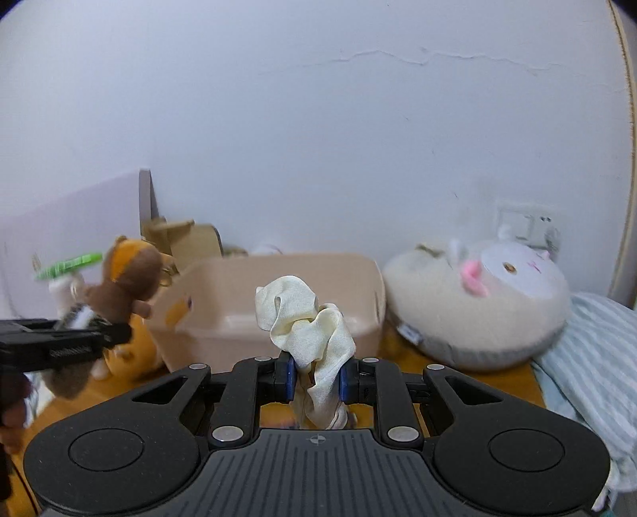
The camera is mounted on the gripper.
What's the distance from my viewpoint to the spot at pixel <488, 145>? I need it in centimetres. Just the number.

44.9

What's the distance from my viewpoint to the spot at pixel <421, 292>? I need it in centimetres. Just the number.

36.1

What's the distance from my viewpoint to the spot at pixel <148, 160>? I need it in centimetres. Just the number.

61.0

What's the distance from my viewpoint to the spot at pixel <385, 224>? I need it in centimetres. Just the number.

56.7

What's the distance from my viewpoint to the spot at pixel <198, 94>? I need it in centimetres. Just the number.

51.5

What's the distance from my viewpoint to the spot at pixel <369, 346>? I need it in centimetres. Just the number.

28.7

